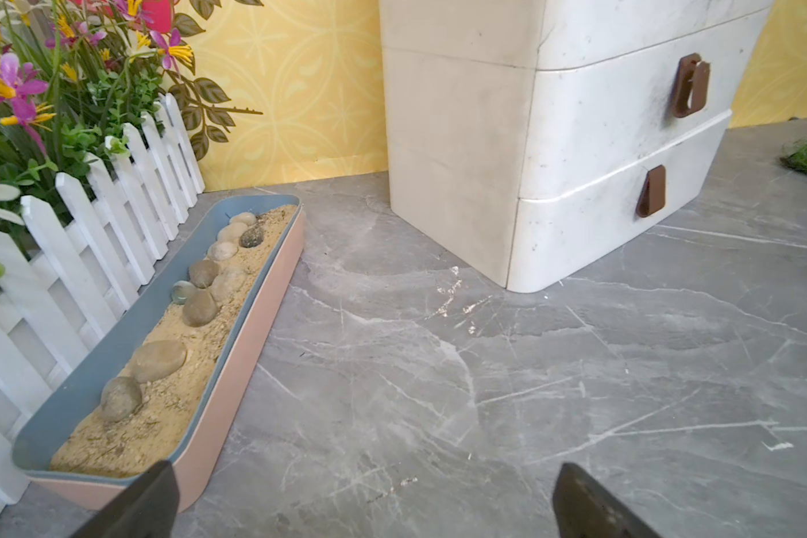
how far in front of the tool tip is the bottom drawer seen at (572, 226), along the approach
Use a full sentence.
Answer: Moving straight along its axis, the tool tip reaches the level of the bottom drawer seen at (572, 226) after 20.5 centimetres.
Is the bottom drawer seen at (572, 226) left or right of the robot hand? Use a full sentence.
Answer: To center on the bottom drawer seen at (572, 226), the arm must translate right.
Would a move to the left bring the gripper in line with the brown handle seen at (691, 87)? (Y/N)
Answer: N
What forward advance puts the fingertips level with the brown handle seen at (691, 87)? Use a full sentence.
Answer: Depth-wise, along the approach, the brown handle seen at (691, 87) lies in front of the fingers by 23.3 centimetres.
